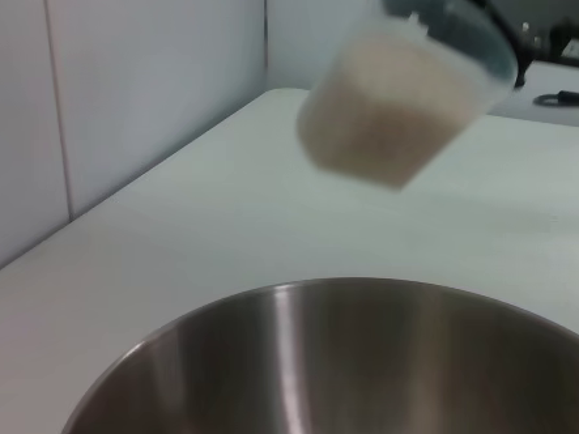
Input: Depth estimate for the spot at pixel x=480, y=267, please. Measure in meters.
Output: 0.559
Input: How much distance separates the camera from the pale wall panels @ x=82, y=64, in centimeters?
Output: 59.7
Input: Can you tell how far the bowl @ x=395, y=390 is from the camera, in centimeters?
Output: 36.1
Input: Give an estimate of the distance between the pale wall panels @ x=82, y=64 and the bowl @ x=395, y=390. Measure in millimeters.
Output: 365
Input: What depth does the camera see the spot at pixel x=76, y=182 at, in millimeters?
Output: 621
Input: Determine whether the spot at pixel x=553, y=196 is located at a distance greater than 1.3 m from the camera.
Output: no
